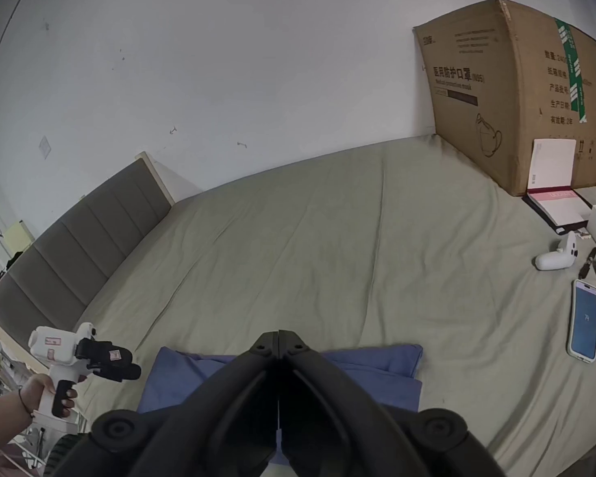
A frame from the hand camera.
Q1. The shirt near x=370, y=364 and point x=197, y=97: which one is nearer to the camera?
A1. The shirt near x=370, y=364

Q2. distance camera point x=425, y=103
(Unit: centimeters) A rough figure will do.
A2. About 83 centimeters

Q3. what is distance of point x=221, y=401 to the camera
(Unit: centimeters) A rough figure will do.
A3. About 6 centimeters

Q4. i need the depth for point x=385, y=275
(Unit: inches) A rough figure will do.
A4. About 16 inches

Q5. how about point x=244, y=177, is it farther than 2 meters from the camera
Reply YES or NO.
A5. NO

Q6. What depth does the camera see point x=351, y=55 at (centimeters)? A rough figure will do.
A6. About 75 centimeters

